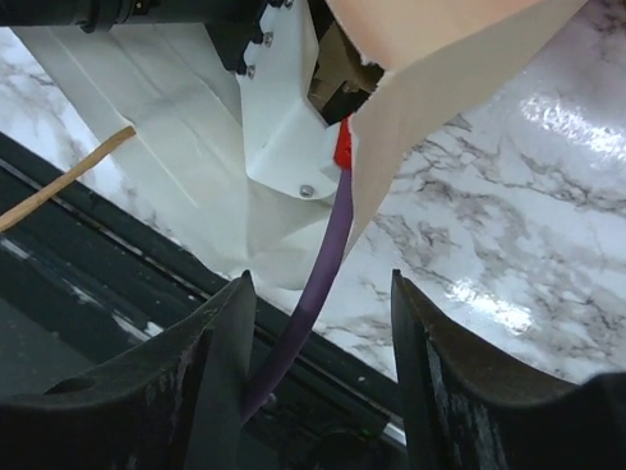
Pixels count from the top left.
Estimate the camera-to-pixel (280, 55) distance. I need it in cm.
18.1
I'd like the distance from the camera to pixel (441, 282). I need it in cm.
39.1
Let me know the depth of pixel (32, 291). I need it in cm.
53.1
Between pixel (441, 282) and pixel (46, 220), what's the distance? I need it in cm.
38.9
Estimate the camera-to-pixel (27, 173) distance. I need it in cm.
51.3
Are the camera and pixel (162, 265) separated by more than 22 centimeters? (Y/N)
Y
